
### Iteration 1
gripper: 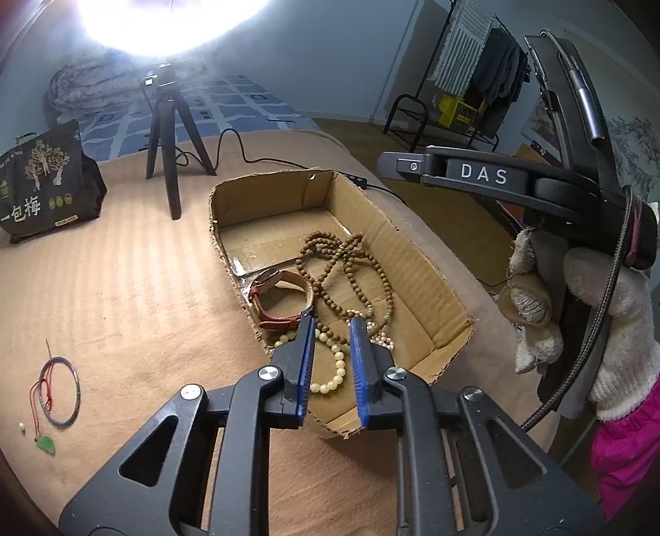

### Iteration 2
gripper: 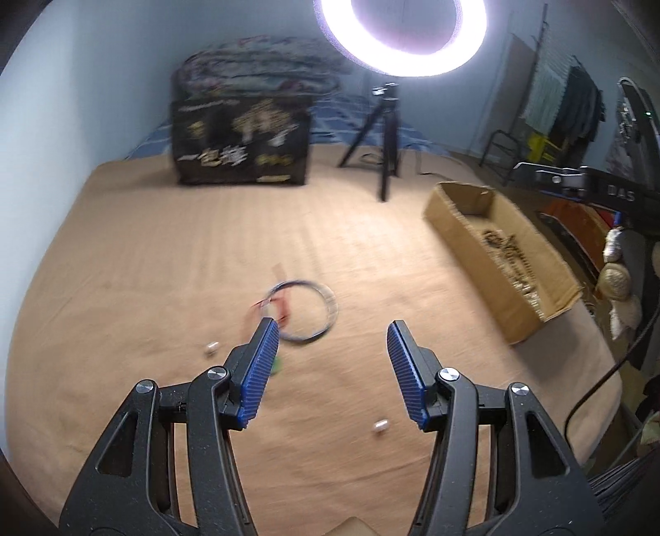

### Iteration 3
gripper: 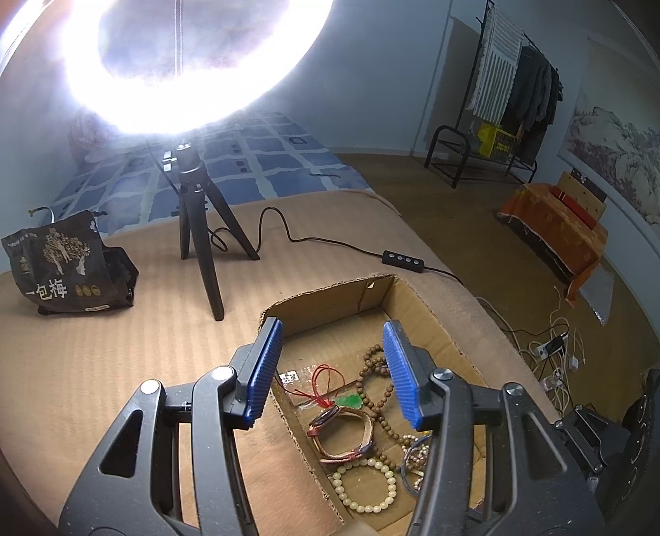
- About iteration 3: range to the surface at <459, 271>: 36.9 in
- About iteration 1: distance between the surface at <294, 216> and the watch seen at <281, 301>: 5.1 in
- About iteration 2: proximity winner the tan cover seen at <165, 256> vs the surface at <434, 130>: the tan cover seen at <165, 256>
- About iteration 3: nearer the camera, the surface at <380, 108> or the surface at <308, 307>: the surface at <308, 307>
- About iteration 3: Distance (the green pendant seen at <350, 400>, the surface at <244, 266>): 9.2 in
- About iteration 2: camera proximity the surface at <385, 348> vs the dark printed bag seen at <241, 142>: the surface at <385, 348>
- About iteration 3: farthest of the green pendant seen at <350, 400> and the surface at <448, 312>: the surface at <448, 312>
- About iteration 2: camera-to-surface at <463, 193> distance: 15.1 in
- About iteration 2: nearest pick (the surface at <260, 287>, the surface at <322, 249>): the surface at <260, 287>
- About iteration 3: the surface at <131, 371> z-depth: 8.0 in
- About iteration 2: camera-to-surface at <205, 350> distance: 7.7 in
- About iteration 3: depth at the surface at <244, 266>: 13.9 in
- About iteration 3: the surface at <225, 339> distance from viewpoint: 10.5 in
